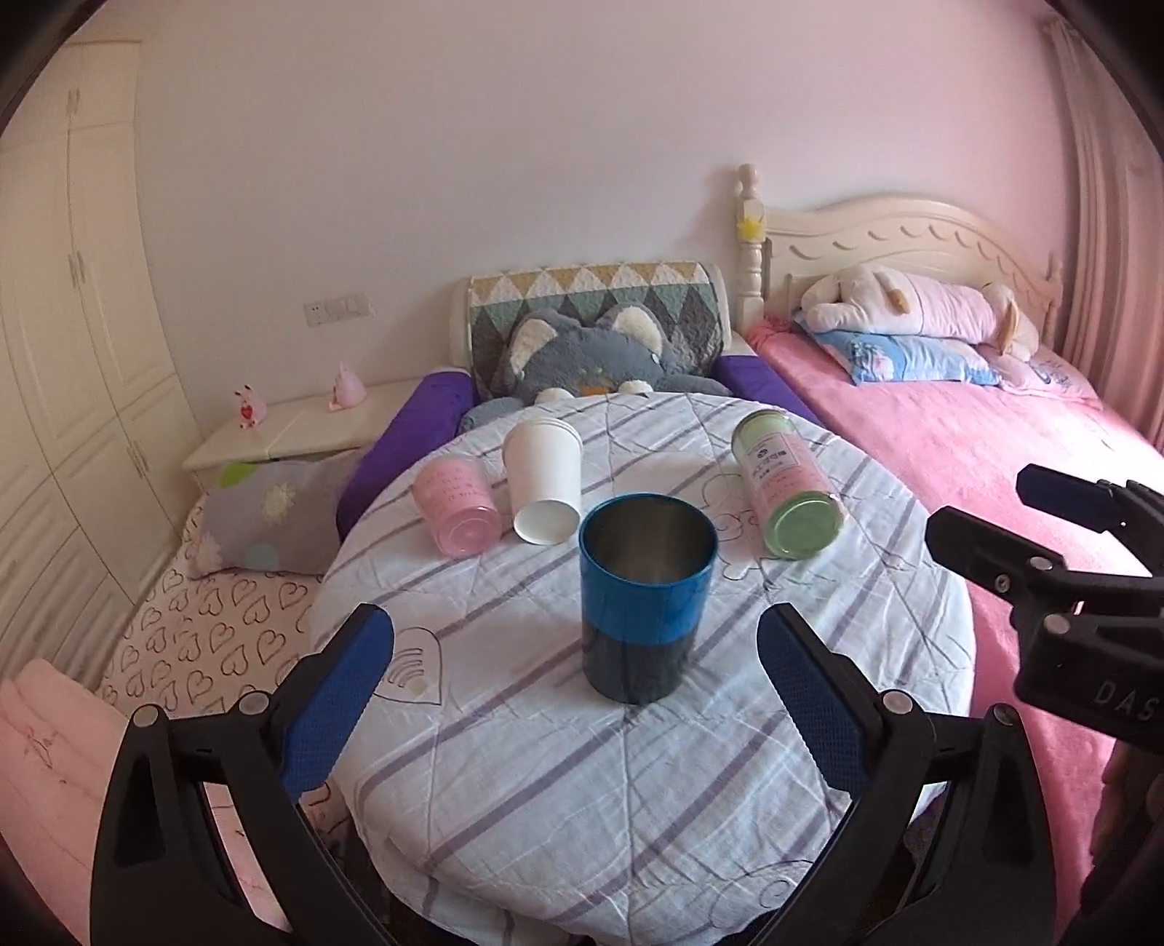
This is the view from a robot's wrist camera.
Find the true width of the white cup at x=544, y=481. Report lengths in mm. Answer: Roughly 60mm
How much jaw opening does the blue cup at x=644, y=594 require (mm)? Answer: Roughly 58mm
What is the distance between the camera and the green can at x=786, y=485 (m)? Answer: Roughly 0.298m
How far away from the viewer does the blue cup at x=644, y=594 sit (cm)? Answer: Roughly 18.0cm
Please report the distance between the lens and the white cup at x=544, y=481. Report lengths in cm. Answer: Roughly 34.5cm
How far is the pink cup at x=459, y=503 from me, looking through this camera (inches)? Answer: Roughly 13.0in
